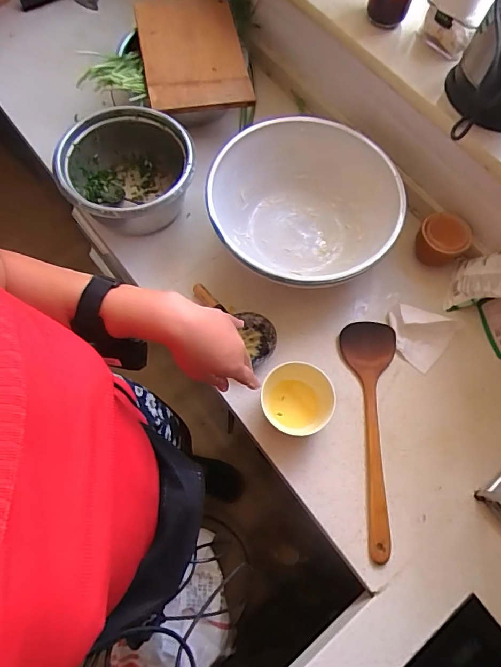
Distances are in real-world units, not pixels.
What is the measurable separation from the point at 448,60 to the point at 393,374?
55.5cm

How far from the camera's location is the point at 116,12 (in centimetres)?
107.0

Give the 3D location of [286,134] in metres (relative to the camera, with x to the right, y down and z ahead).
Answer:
(0.066, -0.370, 0.791)

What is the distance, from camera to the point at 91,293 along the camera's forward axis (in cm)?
42.7

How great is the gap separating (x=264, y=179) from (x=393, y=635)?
2.534 ft

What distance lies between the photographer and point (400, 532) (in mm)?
636

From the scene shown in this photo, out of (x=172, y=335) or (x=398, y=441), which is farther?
(x=398, y=441)

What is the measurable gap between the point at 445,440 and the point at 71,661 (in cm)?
60.9

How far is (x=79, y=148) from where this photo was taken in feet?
2.538

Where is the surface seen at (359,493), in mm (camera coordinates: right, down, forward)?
(169, 247, 658)

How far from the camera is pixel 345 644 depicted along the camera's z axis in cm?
58.7

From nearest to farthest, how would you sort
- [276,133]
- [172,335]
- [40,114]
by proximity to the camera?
[172,335] → [276,133] → [40,114]

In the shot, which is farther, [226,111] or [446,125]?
[226,111]

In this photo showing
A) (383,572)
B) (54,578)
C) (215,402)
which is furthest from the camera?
(215,402)

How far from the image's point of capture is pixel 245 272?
0.811 metres

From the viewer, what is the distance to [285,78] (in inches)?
37.01

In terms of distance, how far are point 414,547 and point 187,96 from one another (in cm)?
86.3

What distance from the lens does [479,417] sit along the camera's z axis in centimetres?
71.5

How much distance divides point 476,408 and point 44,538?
68.5 centimetres

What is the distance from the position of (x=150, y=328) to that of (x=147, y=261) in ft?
1.427

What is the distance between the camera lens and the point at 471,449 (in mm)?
693

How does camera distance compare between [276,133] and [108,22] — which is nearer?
[276,133]

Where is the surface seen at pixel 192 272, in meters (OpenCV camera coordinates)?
(-0.112, -0.117, 0.823)
